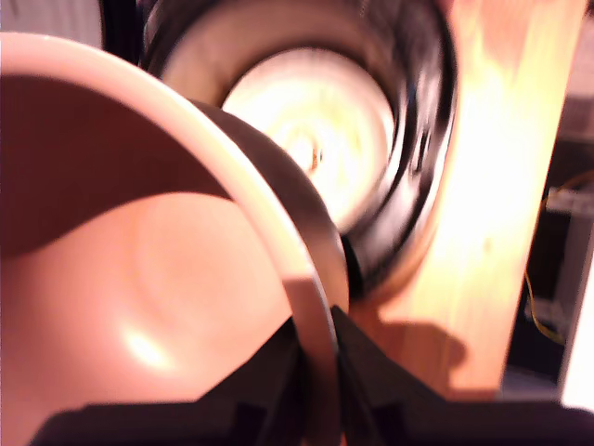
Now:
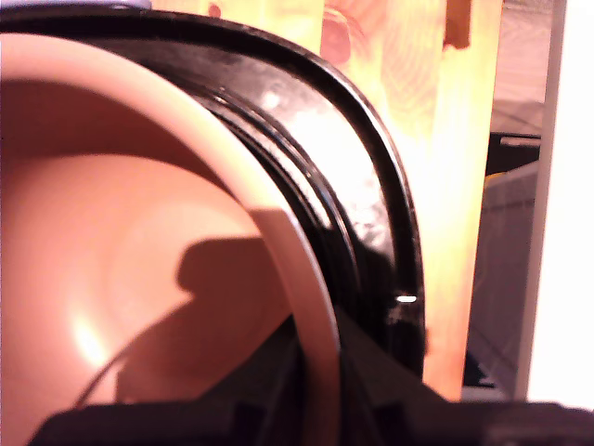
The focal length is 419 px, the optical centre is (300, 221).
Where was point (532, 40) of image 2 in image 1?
out of view
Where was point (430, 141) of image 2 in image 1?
[517, 73]
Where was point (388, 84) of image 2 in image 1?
[485, 27]
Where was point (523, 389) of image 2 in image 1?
[581, 289]
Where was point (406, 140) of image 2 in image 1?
[495, 71]
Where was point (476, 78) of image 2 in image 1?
[564, 22]
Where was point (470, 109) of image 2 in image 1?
[556, 47]
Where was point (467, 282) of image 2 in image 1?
[537, 191]
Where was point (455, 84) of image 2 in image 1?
[544, 27]
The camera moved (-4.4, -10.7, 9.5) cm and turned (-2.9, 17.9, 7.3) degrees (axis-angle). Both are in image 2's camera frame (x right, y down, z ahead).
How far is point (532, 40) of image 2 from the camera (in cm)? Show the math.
Match in image 1: out of view, so can't triangulate
Depth by eye: about 103.8 cm
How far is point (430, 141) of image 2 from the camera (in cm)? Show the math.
Match in image 1: (517, 73)
Lens distortion: small
Without the rotation = (517, 73) rotated by (2.9, -17.9, -7.3) degrees = (353, 47)
Disparity in y = 47 - 141 = -94 px
Pixels from centre = 47 - 221 = -174 px
Depth = (focal length * move down - pixels from centre * move ahead) / disparity = (419 * (-10.7) - (-174) * 9.5) / (-94) = (-4483.3 - (-1653)) / (-94) = -2830.3 / (-94) = 30.1 cm
